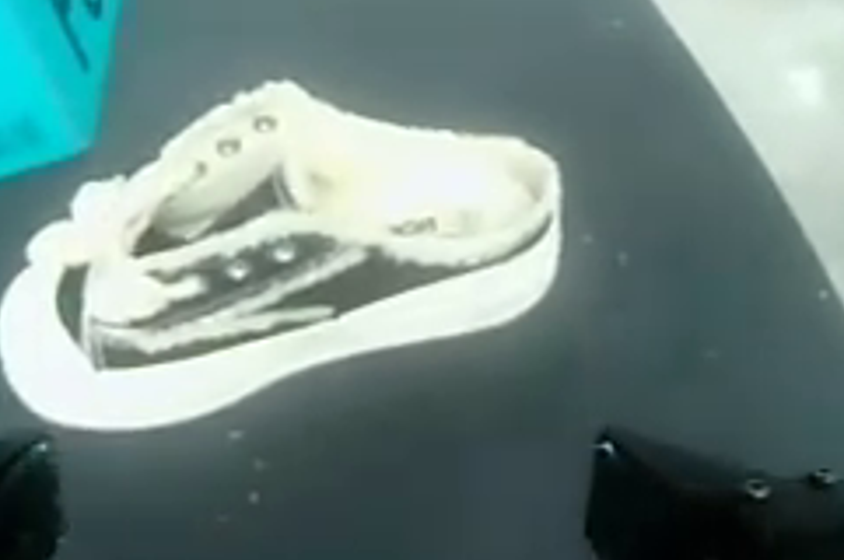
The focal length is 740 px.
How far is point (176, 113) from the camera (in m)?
0.47
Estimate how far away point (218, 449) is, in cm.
30.2
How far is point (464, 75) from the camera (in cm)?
43.9
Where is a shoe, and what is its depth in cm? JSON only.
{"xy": [302, 232], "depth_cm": 25.0}
